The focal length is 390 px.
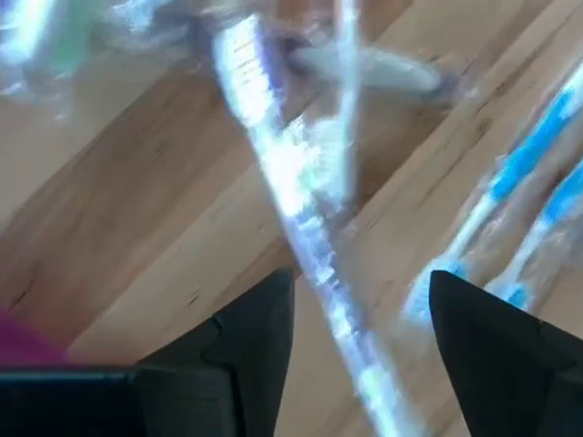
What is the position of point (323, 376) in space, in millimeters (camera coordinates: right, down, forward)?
(13, 63, 155)

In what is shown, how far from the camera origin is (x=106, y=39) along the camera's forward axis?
13.1 centimetres

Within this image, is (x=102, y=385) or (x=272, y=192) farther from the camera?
(x=272, y=192)

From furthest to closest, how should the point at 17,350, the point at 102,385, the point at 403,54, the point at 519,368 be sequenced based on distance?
the point at 403,54 > the point at 17,350 > the point at 519,368 > the point at 102,385

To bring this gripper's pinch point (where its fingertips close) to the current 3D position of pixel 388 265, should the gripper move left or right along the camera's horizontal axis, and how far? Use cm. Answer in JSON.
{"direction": "right", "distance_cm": 2.0}

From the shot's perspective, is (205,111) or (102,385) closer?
(102,385)

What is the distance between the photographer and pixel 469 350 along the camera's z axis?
76 millimetres

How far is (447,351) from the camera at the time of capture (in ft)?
0.285

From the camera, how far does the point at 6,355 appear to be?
4.78 inches

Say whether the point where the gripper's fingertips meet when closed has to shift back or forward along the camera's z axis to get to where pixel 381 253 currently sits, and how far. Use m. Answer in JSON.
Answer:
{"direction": "forward", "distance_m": 0.050}

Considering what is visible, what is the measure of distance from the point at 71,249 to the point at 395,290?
120 mm

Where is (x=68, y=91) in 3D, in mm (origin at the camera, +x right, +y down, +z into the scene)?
(-73, -42, 135)

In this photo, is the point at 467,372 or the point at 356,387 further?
the point at 356,387

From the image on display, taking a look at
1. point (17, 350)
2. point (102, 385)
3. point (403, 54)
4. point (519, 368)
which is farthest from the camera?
point (403, 54)

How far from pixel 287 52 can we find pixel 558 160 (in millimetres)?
131

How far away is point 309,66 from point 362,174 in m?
0.045

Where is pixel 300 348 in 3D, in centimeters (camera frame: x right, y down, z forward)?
(0.4, 5.1, 15.3)

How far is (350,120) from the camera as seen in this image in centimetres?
13.9

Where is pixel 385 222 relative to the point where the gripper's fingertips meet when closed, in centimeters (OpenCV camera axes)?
(1.9, -1.8, 5.0)

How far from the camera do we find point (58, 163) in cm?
13.6

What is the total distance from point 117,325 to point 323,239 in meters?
0.078

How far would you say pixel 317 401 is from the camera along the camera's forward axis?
155mm

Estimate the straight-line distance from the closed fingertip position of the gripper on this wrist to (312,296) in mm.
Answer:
48

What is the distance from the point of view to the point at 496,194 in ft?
0.538

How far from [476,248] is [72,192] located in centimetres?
15.7

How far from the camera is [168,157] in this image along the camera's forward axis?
0.142m

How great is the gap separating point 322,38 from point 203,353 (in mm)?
119
